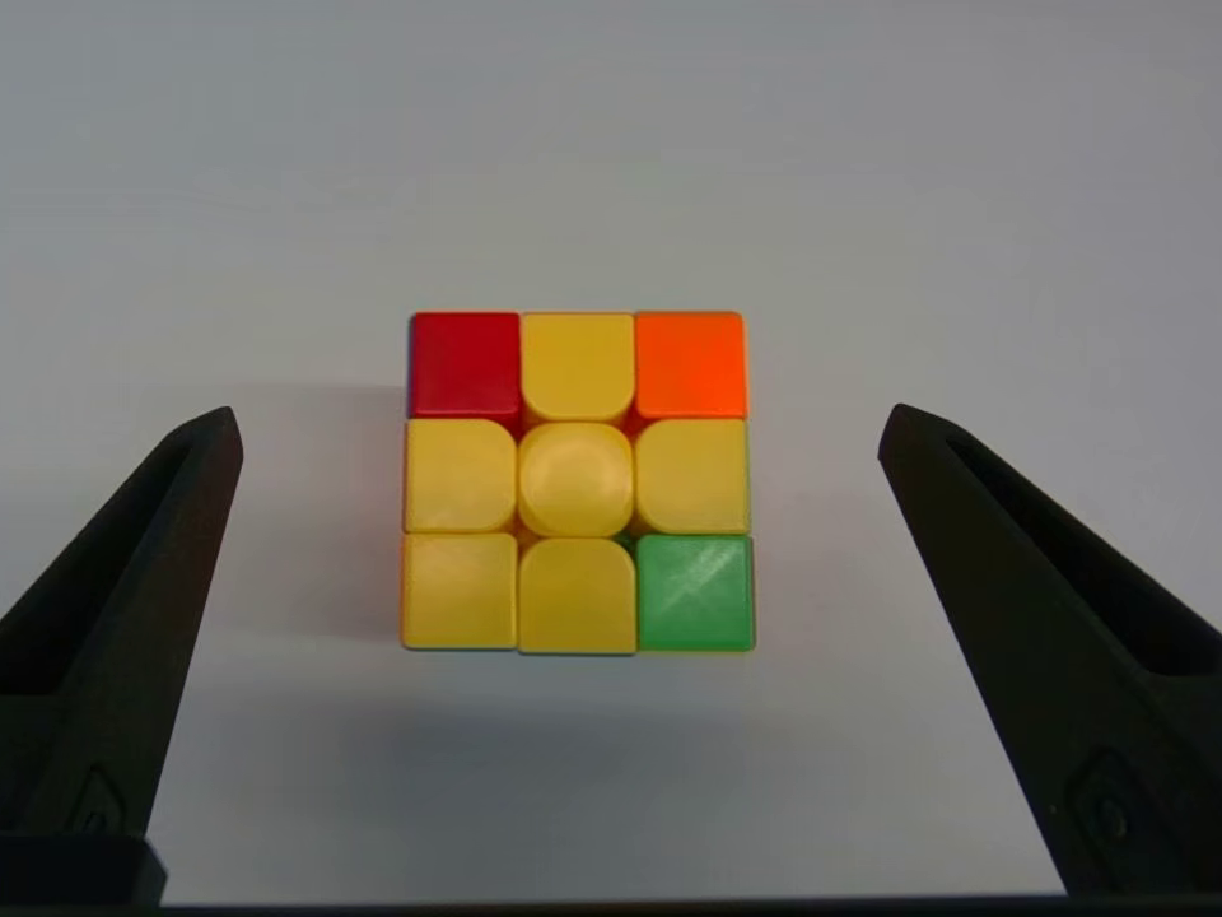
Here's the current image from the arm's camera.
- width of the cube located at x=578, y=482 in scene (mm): 19
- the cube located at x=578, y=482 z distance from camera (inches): 5
